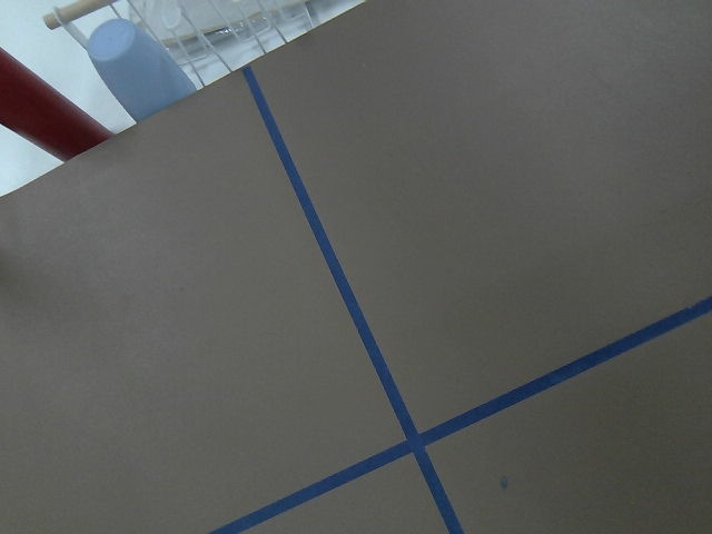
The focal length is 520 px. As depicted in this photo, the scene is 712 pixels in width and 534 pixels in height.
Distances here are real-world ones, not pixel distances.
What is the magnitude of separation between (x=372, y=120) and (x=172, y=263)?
0.231 metres

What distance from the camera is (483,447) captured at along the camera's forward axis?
399 millimetres

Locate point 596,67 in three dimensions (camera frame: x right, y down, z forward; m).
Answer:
(0.212, -0.179, 0.455)

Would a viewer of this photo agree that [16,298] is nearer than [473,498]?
No

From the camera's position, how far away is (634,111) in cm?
43.9

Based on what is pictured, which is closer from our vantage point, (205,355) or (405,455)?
(405,455)

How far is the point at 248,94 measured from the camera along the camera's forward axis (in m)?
0.521

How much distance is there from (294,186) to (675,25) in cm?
36.6

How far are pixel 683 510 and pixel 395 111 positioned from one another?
392 millimetres

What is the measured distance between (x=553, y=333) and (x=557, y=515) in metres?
0.134

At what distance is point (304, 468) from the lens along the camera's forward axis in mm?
422

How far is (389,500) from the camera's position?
40.3 centimetres

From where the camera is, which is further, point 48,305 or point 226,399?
point 48,305

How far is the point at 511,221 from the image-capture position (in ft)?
1.434

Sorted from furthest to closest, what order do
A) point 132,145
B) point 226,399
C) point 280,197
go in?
point 132,145, point 280,197, point 226,399

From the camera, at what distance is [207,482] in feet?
1.426

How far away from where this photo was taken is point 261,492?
1.391ft

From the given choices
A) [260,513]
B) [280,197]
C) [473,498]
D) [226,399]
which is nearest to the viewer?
[473,498]

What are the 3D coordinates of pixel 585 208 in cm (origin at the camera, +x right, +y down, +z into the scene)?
(18.9, -5.1, 42.8)

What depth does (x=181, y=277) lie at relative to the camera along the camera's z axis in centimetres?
48.6

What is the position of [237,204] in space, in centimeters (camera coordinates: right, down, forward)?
(-11.3, -6.3, 49.4)

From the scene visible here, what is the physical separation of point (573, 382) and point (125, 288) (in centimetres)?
40.6

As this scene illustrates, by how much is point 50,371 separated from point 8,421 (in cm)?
6.0
